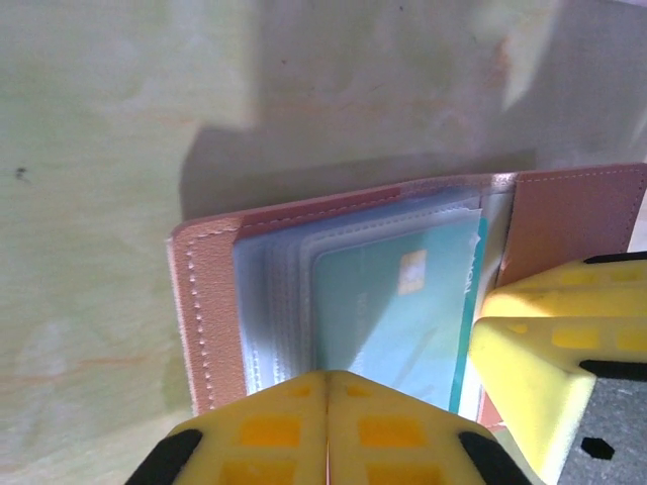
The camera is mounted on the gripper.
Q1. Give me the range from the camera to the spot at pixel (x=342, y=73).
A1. 8.8 cm

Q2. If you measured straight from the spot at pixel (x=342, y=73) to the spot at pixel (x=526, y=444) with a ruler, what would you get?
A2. 10.3 cm

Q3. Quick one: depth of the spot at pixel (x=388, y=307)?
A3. 9.7 cm

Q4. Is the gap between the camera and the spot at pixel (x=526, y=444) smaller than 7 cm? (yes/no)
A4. No

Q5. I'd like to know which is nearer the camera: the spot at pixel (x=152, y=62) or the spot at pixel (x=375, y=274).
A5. The spot at pixel (x=152, y=62)

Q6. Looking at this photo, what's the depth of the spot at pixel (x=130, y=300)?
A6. 7.9 cm

